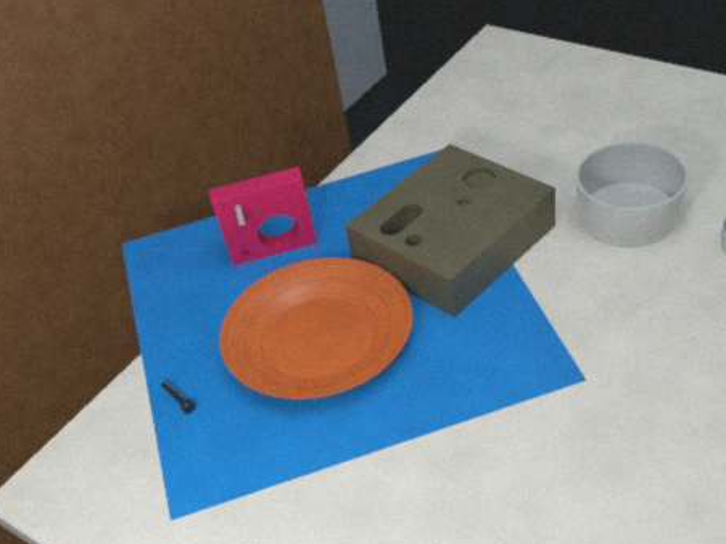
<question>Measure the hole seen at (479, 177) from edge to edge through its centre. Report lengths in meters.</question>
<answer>0.04m</answer>
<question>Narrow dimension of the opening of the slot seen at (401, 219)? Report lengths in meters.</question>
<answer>0.03m</answer>
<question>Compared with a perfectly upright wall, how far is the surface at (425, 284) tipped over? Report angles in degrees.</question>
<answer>0°</answer>
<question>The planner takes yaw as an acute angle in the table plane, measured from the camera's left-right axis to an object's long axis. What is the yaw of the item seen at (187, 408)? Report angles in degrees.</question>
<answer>49°</answer>
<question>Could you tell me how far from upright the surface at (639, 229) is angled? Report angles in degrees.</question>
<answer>7°</answer>
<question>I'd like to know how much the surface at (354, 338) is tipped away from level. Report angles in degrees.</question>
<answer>0°</answer>
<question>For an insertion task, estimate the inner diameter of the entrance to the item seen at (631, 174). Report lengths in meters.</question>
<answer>0.12m</answer>
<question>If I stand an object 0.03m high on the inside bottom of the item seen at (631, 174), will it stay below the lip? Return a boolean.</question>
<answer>true</answer>
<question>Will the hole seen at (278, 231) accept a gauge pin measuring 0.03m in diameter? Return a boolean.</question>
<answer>true</answer>
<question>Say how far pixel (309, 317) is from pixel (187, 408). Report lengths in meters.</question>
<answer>0.17m</answer>
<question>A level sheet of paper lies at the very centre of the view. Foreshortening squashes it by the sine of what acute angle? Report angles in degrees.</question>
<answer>42°</answer>
